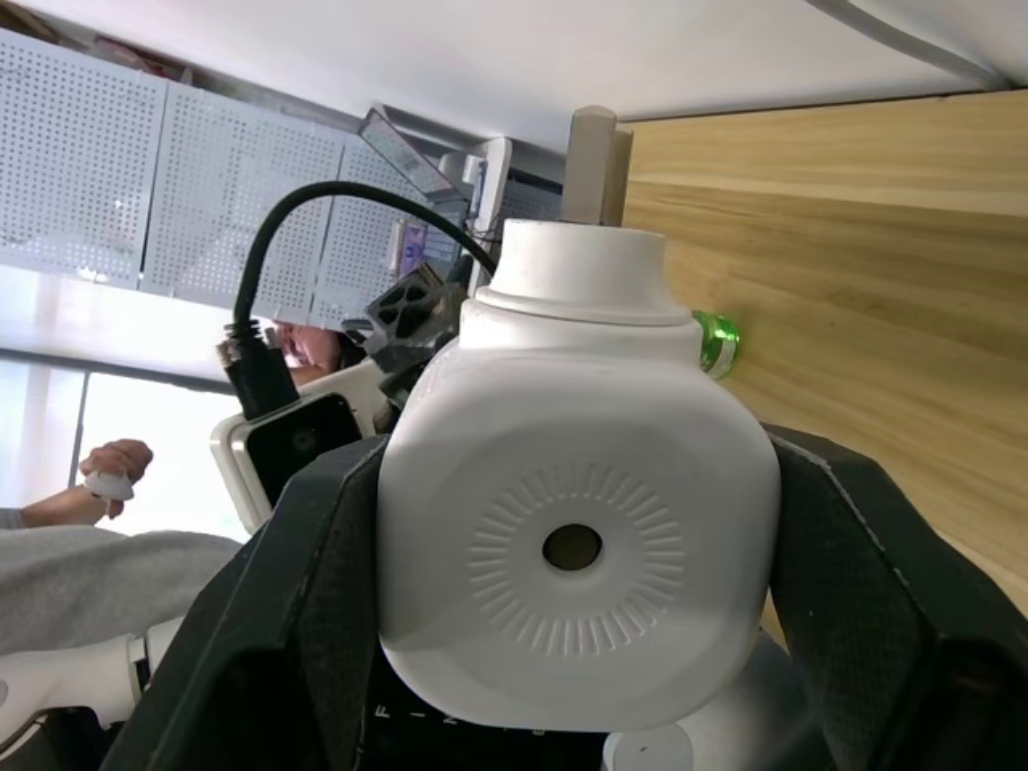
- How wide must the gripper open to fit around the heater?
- About 5.4 cm
